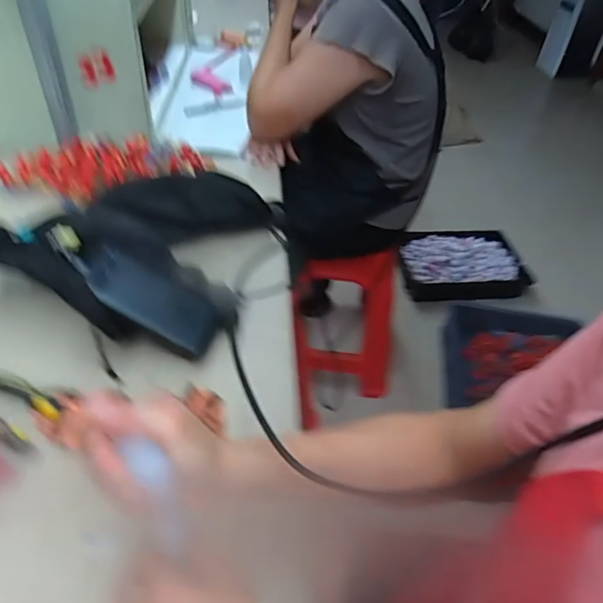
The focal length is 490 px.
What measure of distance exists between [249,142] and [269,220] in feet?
0.825

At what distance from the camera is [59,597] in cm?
37.8

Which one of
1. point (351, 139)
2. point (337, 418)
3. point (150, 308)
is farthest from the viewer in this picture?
point (337, 418)

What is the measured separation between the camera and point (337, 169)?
37.81 inches

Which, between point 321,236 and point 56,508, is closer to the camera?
point 56,508

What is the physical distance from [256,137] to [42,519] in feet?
2.303

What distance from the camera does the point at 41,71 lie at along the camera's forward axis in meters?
0.787

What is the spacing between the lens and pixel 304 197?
96.2 cm

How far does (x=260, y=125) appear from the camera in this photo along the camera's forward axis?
86.9cm

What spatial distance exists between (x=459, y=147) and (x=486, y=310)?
4.473 feet

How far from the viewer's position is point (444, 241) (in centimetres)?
174.2

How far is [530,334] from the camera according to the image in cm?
148.9

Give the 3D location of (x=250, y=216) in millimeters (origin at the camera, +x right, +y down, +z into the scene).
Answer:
(-74, -123, 706)

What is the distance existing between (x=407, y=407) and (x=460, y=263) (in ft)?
1.996

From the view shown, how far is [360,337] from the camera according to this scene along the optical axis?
1.411 m

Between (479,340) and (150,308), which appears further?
(479,340)

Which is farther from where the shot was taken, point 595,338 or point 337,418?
point 337,418

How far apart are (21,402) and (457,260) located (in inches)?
57.77

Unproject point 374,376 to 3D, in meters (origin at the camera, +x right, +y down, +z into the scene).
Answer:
(0.202, 0.208, 1.344)

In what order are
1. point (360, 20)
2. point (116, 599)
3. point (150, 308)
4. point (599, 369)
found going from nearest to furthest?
point (599, 369) < point (116, 599) < point (150, 308) < point (360, 20)

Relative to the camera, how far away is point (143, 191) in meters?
0.652

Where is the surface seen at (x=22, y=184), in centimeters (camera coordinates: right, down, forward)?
(-43.8, -18.4, 76.3)

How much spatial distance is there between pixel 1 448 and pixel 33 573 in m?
0.118
